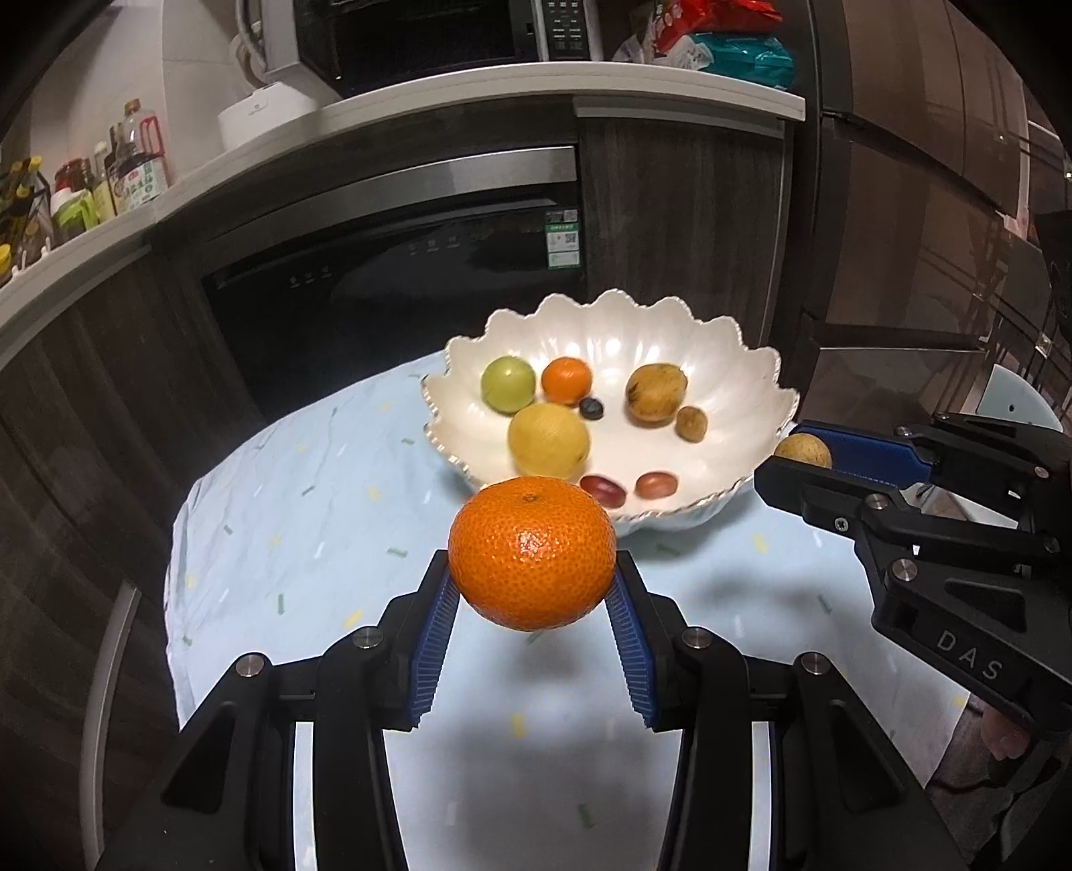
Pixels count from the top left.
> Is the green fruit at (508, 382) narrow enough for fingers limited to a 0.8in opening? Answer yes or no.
no
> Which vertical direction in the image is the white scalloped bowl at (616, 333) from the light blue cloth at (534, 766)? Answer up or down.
up
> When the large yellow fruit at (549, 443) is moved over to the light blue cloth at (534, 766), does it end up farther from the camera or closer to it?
closer
